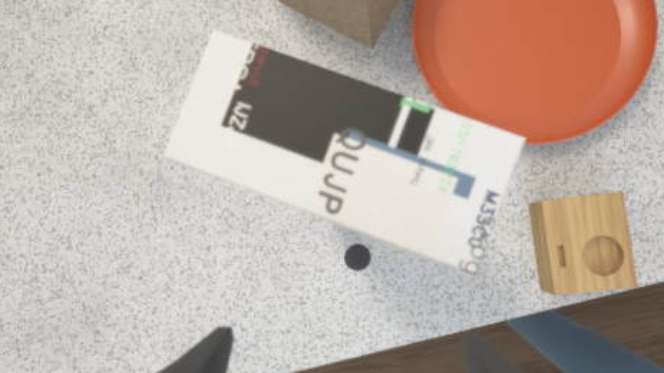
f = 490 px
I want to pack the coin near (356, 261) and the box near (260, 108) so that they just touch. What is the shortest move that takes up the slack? ~0.017 metres
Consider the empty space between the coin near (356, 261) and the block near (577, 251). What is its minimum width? ~0.126 metres
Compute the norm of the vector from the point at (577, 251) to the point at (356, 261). ~0.161 metres
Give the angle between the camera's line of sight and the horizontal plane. ~81 degrees
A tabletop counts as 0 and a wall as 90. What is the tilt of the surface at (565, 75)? ~0 degrees
